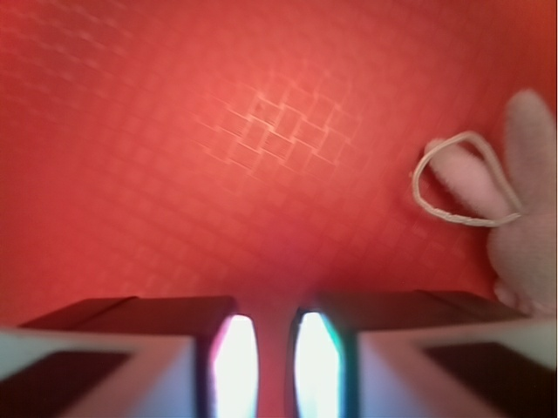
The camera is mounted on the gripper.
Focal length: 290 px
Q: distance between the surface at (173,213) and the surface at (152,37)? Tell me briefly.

Around 64 mm, point to point.

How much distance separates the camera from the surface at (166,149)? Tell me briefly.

Roughly 103 mm from the viewpoint.

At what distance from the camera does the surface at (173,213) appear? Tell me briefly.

It's 105 mm away.

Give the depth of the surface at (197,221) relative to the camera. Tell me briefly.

About 105 mm.

